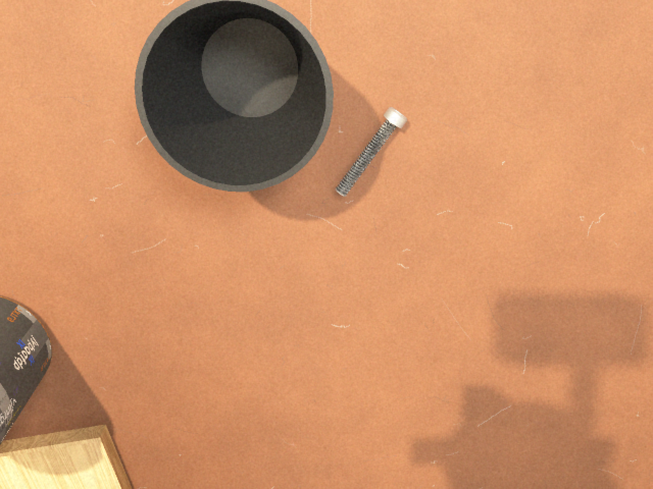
| distance from camera to the cup near (234,93) (cm) | 32.8 |
| the cup near (234,93) to the bolt near (371,150) straight line (cm) | 8.1 |
| nearer item, the spot at pixel (615,452) vs the bolt near (371,150) | bolt near (371,150) |
| the spot at pixel (496,87) depth from viewpoint (cm) | 33.6 |
| the spot at pixel (440,149) z-depth (cm) | 34.9 |
| the spot at pixel (496,68) distance from lens (cm) | 33.2 |
| depth to the spot at pixel (378,221) (cm) | 36.6 |
| viewer distance to the spot at pixel (39,140) (cm) | 33.9 |
